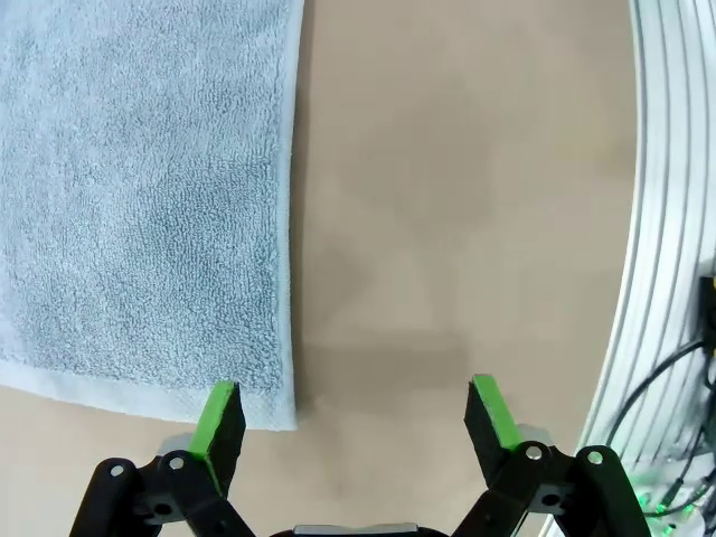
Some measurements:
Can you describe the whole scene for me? A light blue terry towel lies flat on a plain beige surface, at the upper left. Two black gripper fingers with bright green pads reach in from the bottom, spread apart. Along the right side there is a ridged white structure, with black cables and small green lights near the lower corner.
Estimate how far the point at (65, 59) lies from the point at (351, 278) in the physical scene. (Unit: cm) No need to be exact. 18 cm.
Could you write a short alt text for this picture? An open black gripper with green-lined fingers beside a light blue towel on a beige surface.
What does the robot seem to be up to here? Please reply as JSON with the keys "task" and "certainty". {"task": "possibly handling or folding a cloth", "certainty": "low"}
If I'm looking through this camera, how far away is the point at (405, 191)? (Unit: cm) No need to be exact. 15 cm.
I'd like the distance from the camera to the towel at (134, 190). (Unit: cm) No need to be exact. 15 cm.
